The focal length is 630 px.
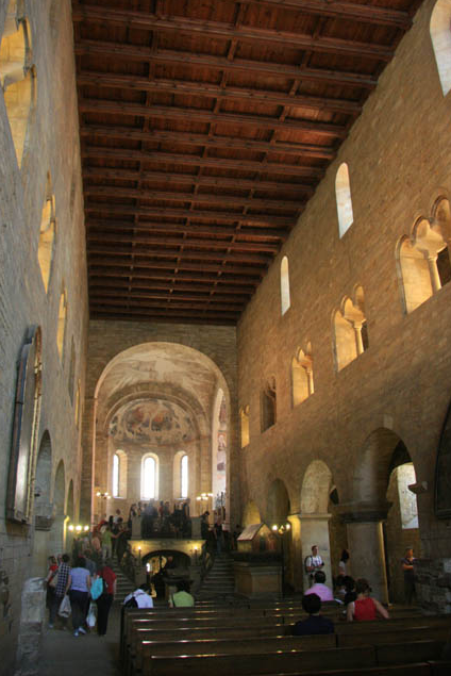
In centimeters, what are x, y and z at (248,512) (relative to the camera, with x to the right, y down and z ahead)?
(83, 632, 2300)

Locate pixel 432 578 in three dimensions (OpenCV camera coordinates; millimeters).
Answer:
(3197, 3714, 9852)

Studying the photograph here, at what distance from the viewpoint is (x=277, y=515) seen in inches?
796

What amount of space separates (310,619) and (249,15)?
1085cm

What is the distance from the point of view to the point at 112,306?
79.6 ft

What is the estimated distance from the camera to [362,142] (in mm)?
14038

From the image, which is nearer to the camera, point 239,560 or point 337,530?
point 239,560

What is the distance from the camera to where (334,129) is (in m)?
15.0

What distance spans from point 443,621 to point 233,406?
18.0 m

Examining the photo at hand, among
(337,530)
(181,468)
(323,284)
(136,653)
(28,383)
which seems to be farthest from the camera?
(181,468)

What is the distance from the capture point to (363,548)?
13080mm

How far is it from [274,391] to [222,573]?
6397 mm

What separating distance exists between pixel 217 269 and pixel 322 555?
32.0ft

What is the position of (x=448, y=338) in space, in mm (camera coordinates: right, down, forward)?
(3499, -1, 9939)

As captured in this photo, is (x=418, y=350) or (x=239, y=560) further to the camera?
(x=239, y=560)

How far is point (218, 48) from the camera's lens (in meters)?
12.9

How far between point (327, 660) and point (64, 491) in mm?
12194

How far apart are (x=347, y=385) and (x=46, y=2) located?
9446 millimetres

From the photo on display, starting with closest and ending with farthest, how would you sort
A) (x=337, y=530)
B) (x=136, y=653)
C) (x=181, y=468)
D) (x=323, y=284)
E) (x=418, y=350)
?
(x=136, y=653) < (x=418, y=350) < (x=323, y=284) < (x=337, y=530) < (x=181, y=468)

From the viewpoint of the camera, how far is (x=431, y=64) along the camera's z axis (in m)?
11.1

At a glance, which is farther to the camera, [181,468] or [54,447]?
[181,468]

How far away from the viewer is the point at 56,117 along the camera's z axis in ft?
32.9

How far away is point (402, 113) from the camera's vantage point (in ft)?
39.4
